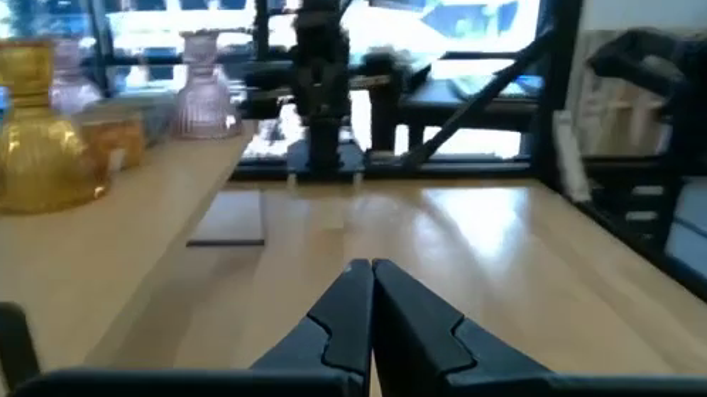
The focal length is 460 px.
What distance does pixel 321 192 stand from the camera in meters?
0.707

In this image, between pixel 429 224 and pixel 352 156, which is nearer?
pixel 429 224

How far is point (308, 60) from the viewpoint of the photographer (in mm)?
569

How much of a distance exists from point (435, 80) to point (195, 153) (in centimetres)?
115.2

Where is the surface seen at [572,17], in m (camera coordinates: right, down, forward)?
(0.318, -0.264, 0.686)

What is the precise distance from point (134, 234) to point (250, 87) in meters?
0.378

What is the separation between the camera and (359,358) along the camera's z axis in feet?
0.203

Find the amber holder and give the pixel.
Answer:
(39, 131)

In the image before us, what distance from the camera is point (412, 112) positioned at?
1.100m

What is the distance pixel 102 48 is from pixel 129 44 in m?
0.193

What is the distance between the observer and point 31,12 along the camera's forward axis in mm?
3008

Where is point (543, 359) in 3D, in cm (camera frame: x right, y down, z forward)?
(14.5, 12.4, 36.2)

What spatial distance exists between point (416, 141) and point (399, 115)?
7.4 cm

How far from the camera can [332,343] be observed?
0.214 feet

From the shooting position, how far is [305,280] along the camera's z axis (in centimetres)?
46.3

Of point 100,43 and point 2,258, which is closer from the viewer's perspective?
point 2,258

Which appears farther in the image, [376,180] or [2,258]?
[376,180]

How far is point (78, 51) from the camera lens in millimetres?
398
